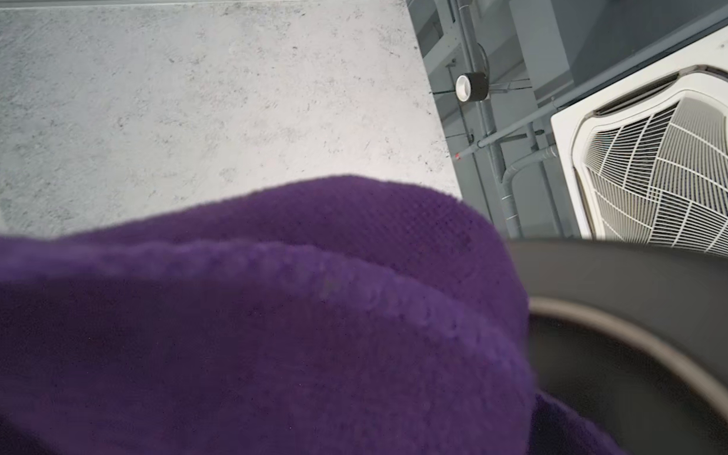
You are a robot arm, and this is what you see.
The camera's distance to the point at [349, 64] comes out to 0.74 m.
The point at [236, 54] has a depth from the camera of 0.70 m.
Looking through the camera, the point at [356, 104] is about 0.75 m away.
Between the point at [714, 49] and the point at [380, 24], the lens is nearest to the point at [380, 24].
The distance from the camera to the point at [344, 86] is 0.74 m.
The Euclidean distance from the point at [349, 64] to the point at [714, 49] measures 1.19 m.
